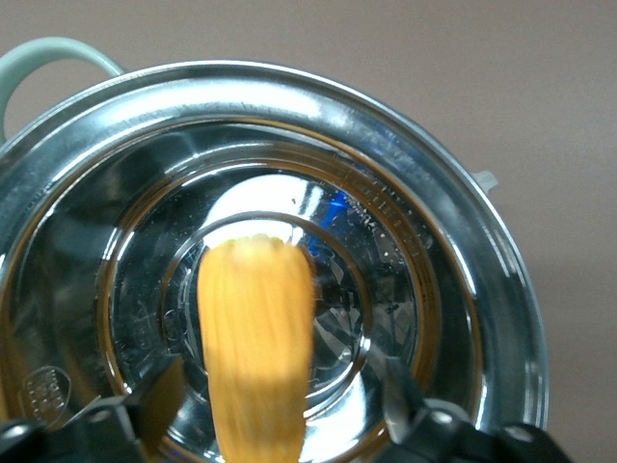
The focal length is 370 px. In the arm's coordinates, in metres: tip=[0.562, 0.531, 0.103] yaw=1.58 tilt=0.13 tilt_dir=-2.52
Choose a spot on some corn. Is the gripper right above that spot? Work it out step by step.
Corn: pixel (256, 339)
Spot straight below the gripper: (287, 365)
Gap right in the picture ≈ -0.014 m
Gap up in the picture ≈ 0.012 m
Picture right, in the arm's axes = (cos(yaw), sin(yaw)) = (cos(1.58), sin(1.58)) = (-0.009, 1.000)
Picture up, in the arm's axes = (-sin(yaw), cos(yaw)) = (-1.000, -0.009)
Move = gap right * picture right + gap up * picture up = -0.014 * (-0.009, 1.000) + 0.012 * (-1.000, -0.009) = (-0.012, -0.014) m
Goal = tip + move = (0.562, 0.531) + (-0.012, -0.014) = (0.550, 0.517) m
Distance to move = sqrt((-0.012)^2 + (-0.014)^2) = 0.018 m
Lined up (within 0.02 m)? 0.018 < 0.02, so yes
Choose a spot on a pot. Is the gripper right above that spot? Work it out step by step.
Pot: pixel (463, 241)
Spot straight below the gripper: (287, 365)
Gap right in the picture ≈ 0.070 m
Gap up in the picture ≈ 0.055 m
Picture right, in the arm's axes = (cos(yaw), sin(yaw)) = (cos(1.58), sin(1.58)) = (-0.009, 1.000)
Picture up, in the arm's axes = (-sin(yaw), cos(yaw)) = (-1.000, -0.009)
Move = gap right * picture right + gap up * picture up = 0.070 * (-0.009, 1.000) + 0.055 * (-1.000, -0.009) = (-0.056, 0.070) m
Goal = tip + move = (0.562, 0.531) + (-0.056, 0.070) = (0.506, 0.601) m
Distance to move = sqrt((-0.056)^2 + 0.070^2) = 0.090 m
Lined up (within 0.02 m)? 0.090 >= 0.02, so no
